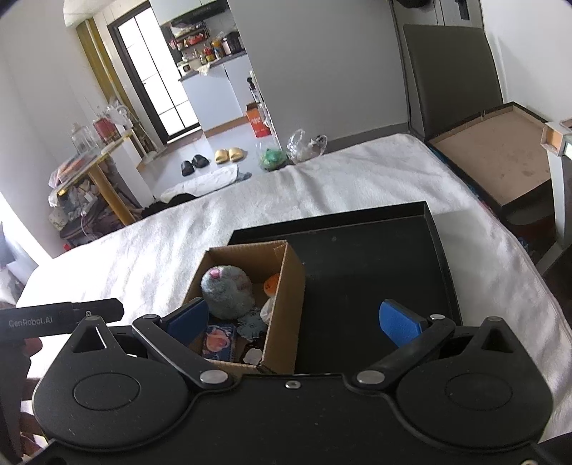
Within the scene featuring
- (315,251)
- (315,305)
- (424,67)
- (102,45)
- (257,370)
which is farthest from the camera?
(102,45)

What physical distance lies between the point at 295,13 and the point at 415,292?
4.732ft

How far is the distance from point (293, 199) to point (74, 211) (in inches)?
58.16

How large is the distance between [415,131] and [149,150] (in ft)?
9.490

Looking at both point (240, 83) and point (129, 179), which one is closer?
point (129, 179)

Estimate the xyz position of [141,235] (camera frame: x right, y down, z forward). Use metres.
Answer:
(-0.474, 0.000, 0.733)

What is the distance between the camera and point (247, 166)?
1784 mm

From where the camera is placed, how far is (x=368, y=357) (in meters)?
0.314

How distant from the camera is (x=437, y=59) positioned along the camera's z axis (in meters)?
0.571

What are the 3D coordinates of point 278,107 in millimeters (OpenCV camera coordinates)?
(-86, -740, 1413)

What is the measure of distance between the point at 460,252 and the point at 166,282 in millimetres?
593

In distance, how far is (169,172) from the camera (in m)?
2.235

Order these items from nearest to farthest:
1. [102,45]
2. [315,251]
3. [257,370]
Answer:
1. [257,370]
2. [315,251]
3. [102,45]

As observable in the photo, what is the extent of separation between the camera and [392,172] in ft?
1.873

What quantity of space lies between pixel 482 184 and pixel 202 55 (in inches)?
109.93

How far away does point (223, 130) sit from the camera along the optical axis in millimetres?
2535

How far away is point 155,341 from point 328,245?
42.5cm

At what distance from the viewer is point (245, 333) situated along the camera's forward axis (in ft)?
1.184

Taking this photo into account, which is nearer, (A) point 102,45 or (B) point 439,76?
(B) point 439,76

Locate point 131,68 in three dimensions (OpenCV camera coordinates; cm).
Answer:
(-187.3, -193.2, 219.9)

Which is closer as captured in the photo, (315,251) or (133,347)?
(133,347)

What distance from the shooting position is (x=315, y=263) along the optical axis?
46.0cm

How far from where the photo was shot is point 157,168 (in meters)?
2.449
